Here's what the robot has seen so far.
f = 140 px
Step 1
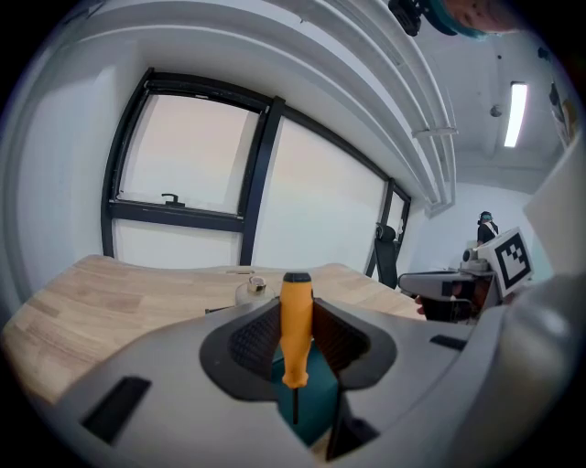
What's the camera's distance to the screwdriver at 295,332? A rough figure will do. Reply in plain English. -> Close to 10 centimetres.
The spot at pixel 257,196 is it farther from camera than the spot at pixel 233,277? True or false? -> True.
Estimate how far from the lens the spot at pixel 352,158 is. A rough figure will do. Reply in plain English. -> About 116 centimetres.
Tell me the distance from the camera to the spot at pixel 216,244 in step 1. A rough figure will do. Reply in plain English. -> The spot at pixel 216,244 in step 1 sits about 76 centimetres away.
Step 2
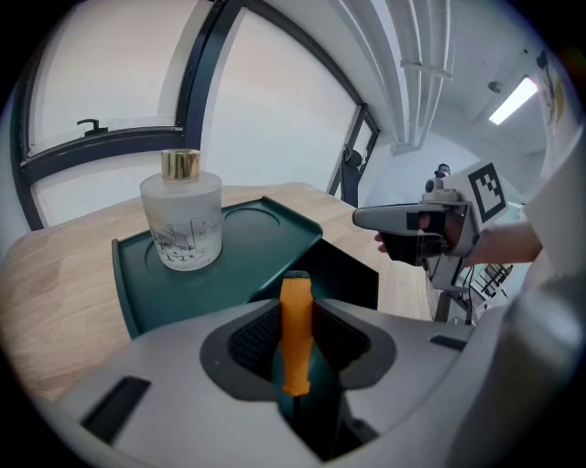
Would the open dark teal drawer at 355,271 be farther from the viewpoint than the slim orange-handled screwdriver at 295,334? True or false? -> True.
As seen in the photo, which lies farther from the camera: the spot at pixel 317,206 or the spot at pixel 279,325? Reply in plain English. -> Farther: the spot at pixel 317,206
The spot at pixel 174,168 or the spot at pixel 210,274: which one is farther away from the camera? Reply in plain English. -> The spot at pixel 210,274, it's more distant.
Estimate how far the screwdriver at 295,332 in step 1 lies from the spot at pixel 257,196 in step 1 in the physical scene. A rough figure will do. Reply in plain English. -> approx 75 centimetres
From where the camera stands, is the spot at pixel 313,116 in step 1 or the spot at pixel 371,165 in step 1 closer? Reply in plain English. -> The spot at pixel 313,116 in step 1, it seems.
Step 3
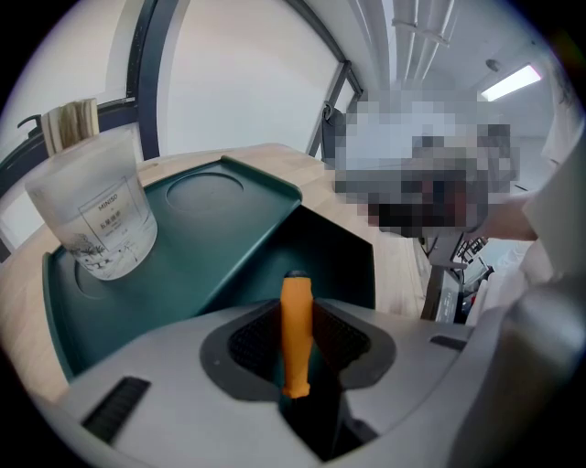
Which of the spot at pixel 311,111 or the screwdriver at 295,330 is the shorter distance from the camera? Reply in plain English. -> It looks like the screwdriver at 295,330 is nearer.
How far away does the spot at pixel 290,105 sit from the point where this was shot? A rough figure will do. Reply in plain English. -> It's 87 centimetres away.
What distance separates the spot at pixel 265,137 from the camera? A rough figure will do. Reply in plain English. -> I'd say 93 centimetres.
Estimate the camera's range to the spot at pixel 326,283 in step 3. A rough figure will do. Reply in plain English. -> That's 17 centimetres.
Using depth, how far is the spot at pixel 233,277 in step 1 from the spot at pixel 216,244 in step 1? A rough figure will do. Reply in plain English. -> Just about 38 centimetres.
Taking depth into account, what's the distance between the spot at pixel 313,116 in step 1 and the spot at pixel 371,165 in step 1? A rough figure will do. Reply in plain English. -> Close to 82 centimetres.
